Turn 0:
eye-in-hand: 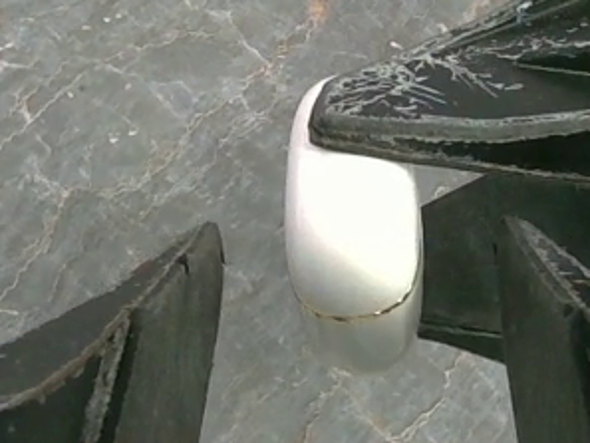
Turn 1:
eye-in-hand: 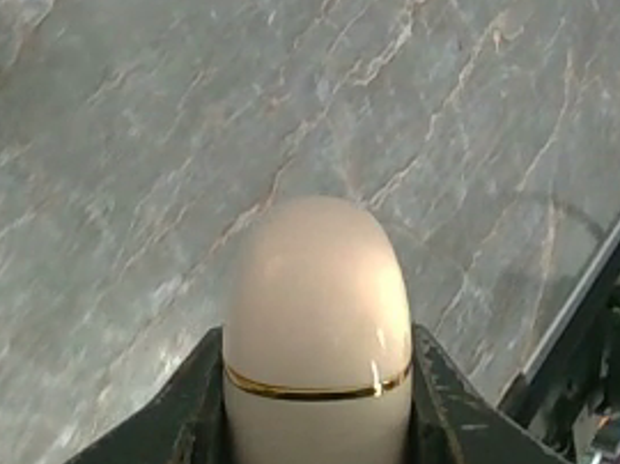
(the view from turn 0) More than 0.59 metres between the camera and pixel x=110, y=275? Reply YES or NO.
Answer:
NO.
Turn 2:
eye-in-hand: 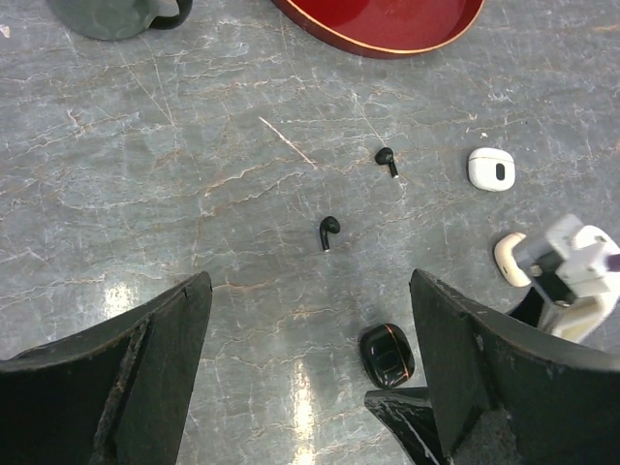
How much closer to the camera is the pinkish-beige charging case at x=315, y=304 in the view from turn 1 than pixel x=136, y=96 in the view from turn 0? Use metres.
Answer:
0.317 metres.
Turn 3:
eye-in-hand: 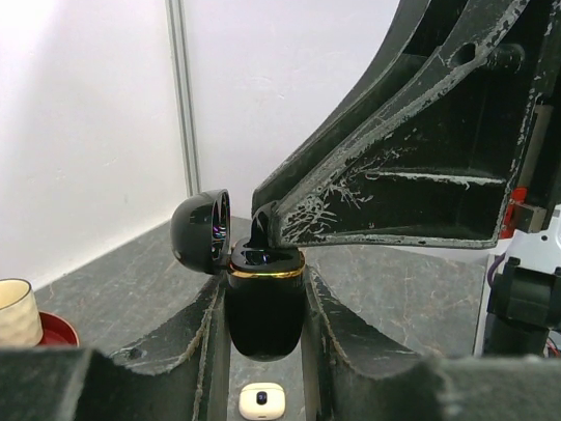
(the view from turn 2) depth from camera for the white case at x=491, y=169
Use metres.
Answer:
0.392 metres.
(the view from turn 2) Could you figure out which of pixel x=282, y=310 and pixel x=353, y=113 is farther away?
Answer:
Pixel x=353, y=113.
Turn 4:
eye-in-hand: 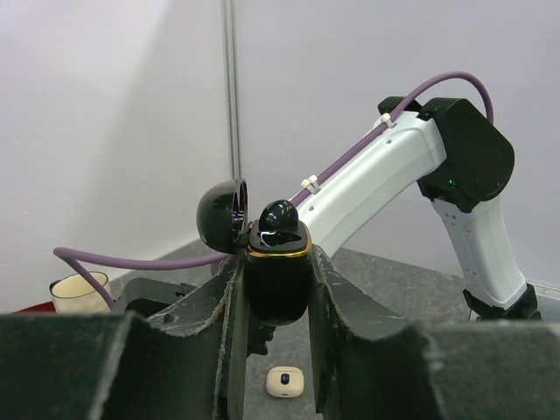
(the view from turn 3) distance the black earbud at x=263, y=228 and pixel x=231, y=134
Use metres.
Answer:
0.887 metres.
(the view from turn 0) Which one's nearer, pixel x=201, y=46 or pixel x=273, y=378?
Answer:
Pixel x=273, y=378.
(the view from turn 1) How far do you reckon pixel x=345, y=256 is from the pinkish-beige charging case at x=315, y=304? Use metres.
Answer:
0.008 metres.
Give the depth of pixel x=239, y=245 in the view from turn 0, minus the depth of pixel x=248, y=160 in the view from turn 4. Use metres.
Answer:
-0.678 metres.
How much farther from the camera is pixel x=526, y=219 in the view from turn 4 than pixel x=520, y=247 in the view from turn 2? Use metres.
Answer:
0.533 metres.
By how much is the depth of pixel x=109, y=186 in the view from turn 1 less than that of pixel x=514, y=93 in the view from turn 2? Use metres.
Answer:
0.246 metres.
